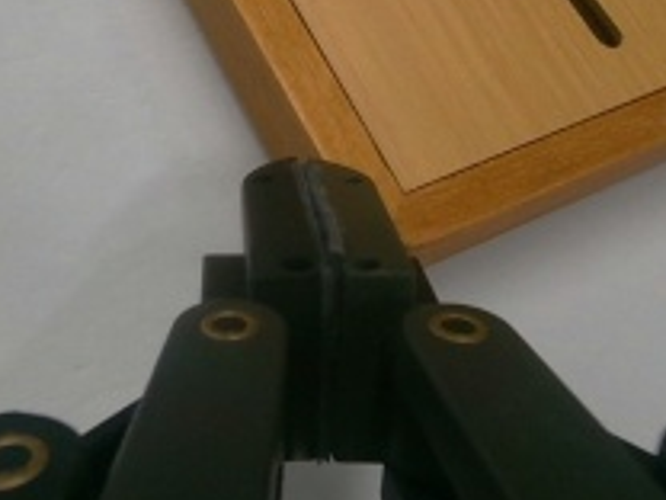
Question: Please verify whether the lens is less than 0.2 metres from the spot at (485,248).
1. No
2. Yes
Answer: 2. Yes

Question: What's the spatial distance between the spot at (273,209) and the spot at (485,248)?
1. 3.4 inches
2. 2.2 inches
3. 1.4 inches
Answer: 2. 2.2 inches

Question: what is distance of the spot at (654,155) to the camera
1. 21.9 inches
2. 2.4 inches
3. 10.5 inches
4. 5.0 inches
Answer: 4. 5.0 inches

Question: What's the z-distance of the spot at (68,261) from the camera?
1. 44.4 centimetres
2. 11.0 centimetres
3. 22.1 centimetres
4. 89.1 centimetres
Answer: 2. 11.0 centimetres

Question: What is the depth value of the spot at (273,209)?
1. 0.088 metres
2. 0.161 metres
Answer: 1. 0.088 metres

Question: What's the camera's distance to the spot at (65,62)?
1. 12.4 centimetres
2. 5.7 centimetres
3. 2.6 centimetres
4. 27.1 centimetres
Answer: 1. 12.4 centimetres

